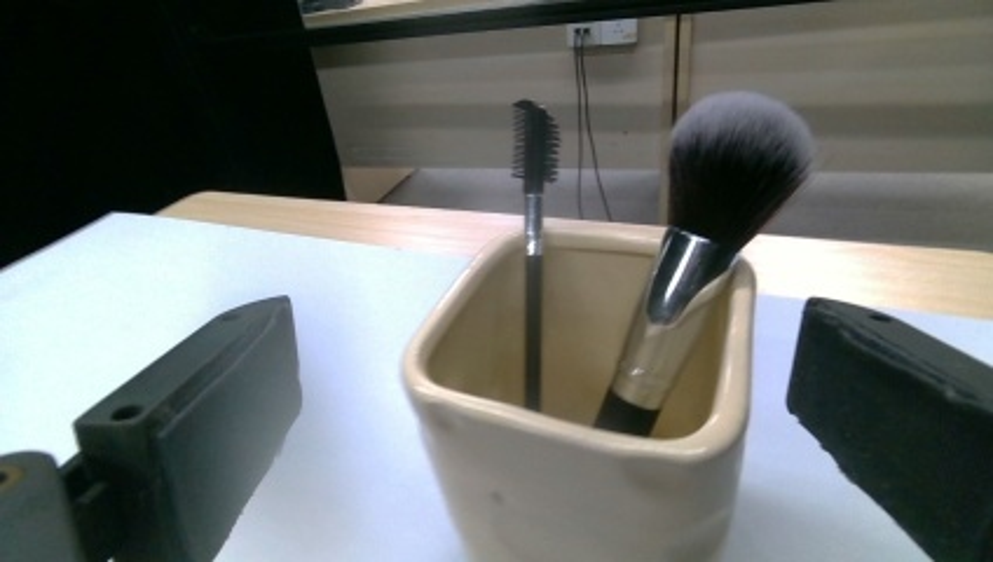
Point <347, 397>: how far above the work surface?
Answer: 0 mm
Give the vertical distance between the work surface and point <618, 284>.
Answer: 91 mm
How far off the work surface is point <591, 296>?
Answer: 85 mm
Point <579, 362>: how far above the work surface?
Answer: 55 mm
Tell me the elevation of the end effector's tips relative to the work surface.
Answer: 123 mm
